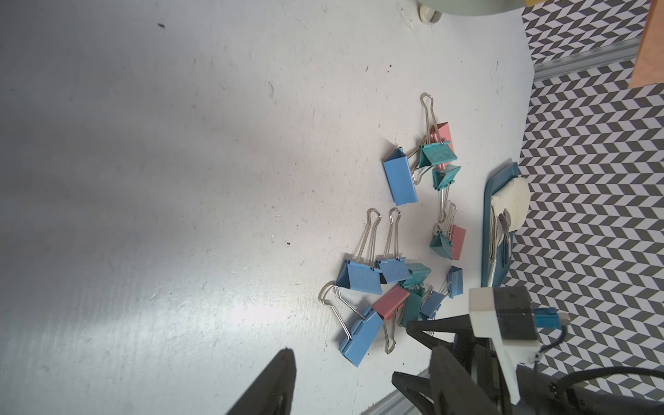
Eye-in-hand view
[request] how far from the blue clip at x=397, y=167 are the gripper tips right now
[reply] 18.7 cm
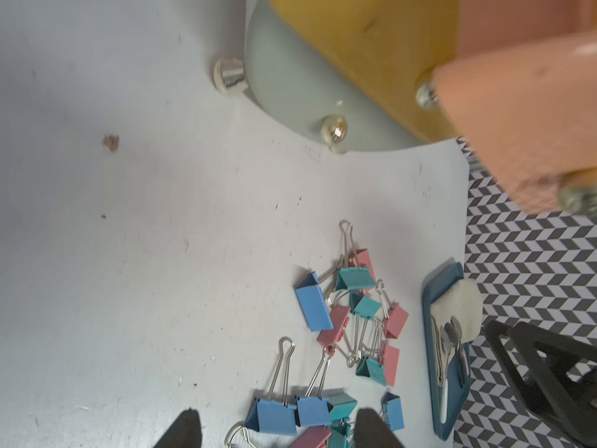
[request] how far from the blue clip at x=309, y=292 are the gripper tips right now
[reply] 20.1 cm
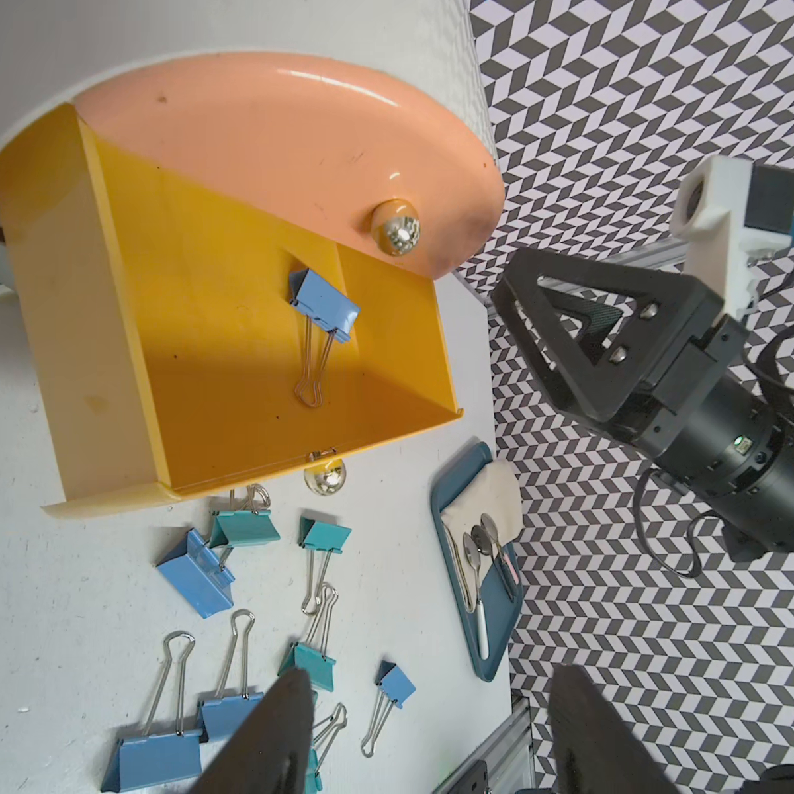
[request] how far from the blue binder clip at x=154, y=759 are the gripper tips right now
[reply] 27.3 cm
